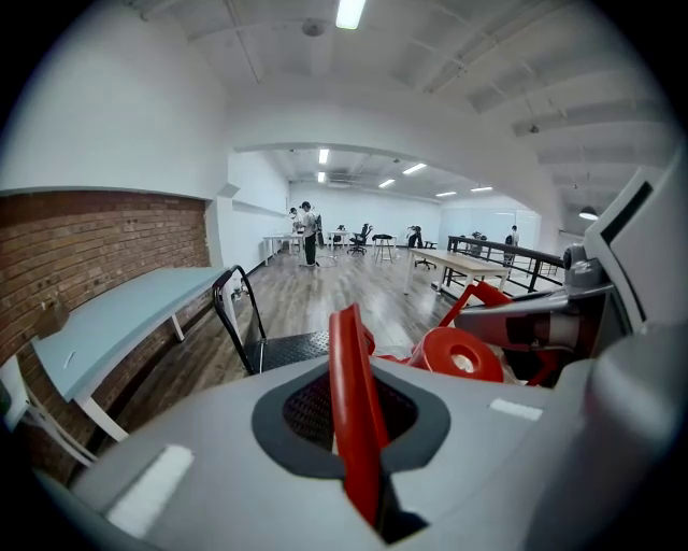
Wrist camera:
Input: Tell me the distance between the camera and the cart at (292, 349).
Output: About 3.6ft.
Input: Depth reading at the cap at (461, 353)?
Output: About 0.3ft.
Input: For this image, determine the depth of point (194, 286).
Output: About 2.3ft.
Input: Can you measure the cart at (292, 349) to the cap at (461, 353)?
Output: About 3.9ft.
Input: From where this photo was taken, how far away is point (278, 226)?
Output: About 17.7ft.
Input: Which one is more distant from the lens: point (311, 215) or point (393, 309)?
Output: Point (311, 215).
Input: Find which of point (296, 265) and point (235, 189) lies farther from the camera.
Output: Point (296, 265).
